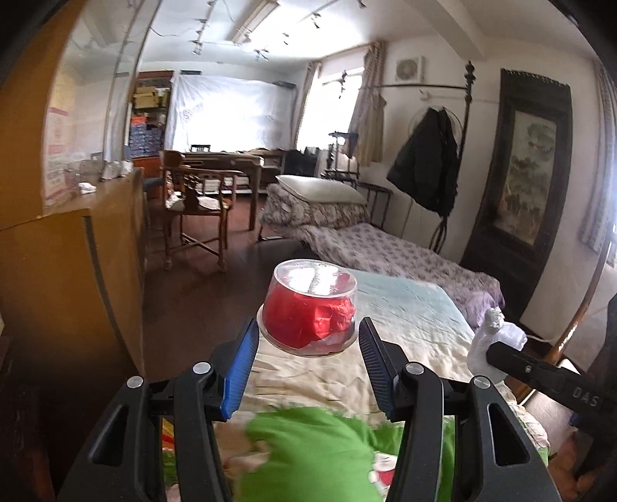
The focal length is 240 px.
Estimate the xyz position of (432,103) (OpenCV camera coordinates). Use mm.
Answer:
(1026, -1323, 1456)

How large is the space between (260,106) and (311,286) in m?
3.839

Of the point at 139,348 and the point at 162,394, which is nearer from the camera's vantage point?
the point at 162,394

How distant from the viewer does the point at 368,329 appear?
0.104 m

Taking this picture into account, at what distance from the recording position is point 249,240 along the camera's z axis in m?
2.101

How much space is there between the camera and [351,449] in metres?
0.187

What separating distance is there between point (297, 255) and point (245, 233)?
629 mm

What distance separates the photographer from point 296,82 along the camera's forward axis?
10.048ft

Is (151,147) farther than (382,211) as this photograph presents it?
Yes

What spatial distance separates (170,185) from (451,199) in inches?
76.90

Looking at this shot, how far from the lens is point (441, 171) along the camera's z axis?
1.277m

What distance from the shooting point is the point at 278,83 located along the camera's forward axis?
299.7 cm

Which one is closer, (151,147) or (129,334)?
(129,334)

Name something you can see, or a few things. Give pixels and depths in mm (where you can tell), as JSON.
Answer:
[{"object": "cabinet", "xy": [58, 270]}, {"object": "bed", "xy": [408, 309], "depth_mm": 522}, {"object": "clear plastic cup", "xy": [308, 309]}]

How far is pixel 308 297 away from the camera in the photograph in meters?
0.102

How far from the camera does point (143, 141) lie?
247.6 centimetres

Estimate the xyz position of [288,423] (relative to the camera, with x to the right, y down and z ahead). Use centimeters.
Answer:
(-2.3, 17.7, 21.6)

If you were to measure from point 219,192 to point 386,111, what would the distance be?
5.871 ft
